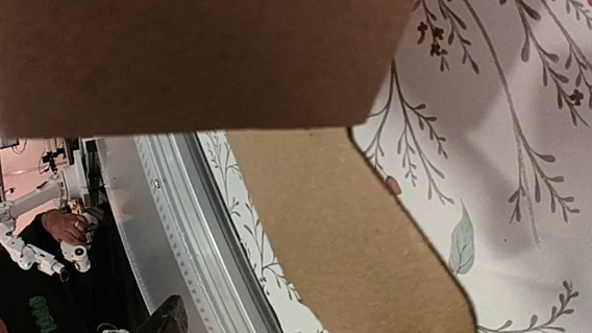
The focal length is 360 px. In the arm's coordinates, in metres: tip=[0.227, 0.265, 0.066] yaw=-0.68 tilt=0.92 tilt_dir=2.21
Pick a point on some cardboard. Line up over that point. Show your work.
Cardboard: pixel (148, 6)
Spot straight below the gripper: (406, 240)
Offset right in the picture ≈ 0.029 m, after correcting for the viewing angle (in raw pixels, the point is left of the landing spot)
Offset up in the picture ≈ 0.077 m
Picture right, in the arm's axes = (cos(yaw), sin(yaw)) = (cos(-0.68), sin(-0.68)) = (0.778, -0.629)
Picture up, in the arm's axes = (-sin(yaw), cos(yaw)) = (0.629, 0.778)
Move = offset right × picture right + offset up × picture up = 0.029 × (0.778, -0.629) + 0.077 × (0.629, 0.778) = (0.071, 0.042) m
Target = tip + move = (0.227, 0.265) + (0.071, 0.042) = (0.298, 0.307) m
Length of the move = √(0.071² + 0.042²) = 0.082 m
Lined up already (within 0.02 m)? 0.082 ≥ 0.02, so no
